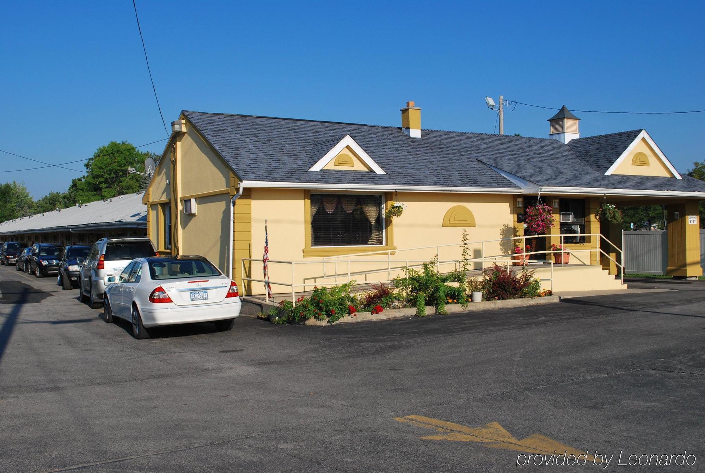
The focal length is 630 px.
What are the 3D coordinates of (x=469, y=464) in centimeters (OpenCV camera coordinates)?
(93, 181, 503)

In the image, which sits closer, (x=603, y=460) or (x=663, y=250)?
(x=603, y=460)

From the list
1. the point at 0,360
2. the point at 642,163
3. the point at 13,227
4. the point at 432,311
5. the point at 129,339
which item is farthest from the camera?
the point at 13,227

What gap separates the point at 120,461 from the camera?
518 cm

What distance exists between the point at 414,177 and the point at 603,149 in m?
9.92

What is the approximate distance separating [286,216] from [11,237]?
60965 mm

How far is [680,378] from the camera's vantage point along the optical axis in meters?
7.92

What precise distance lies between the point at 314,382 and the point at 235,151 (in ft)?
33.9

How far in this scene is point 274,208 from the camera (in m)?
16.5

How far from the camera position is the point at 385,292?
14320 mm

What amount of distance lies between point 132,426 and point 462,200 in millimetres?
14788

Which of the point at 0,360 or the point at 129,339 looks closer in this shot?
the point at 0,360

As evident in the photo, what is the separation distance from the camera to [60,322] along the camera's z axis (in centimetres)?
1454

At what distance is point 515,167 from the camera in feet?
71.2

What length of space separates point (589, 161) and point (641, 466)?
68.6ft

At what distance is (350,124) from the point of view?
2209 centimetres

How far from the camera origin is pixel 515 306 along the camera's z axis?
51.6 feet

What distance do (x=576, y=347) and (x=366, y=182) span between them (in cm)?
870

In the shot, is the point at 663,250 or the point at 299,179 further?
the point at 663,250

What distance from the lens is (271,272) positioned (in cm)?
1622

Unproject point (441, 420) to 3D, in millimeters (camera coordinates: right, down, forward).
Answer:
(878, 1821, 6285)

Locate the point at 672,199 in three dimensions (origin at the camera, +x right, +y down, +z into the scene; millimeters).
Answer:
(11788, -1359, 23406)

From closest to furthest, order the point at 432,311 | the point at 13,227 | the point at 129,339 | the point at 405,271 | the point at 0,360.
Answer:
the point at 0,360
the point at 129,339
the point at 432,311
the point at 405,271
the point at 13,227
